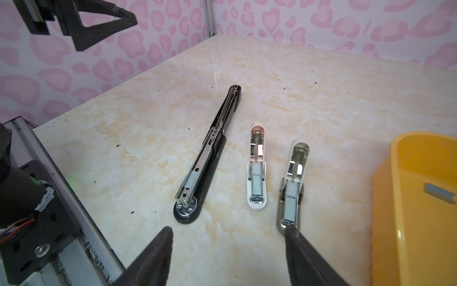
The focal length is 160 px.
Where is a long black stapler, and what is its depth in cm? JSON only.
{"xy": [210, 153], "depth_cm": 25.4}
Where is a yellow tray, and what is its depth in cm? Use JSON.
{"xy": [395, 198], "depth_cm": 15.0}
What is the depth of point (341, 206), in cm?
21.1
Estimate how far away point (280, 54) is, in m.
0.530
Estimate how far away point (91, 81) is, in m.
0.497
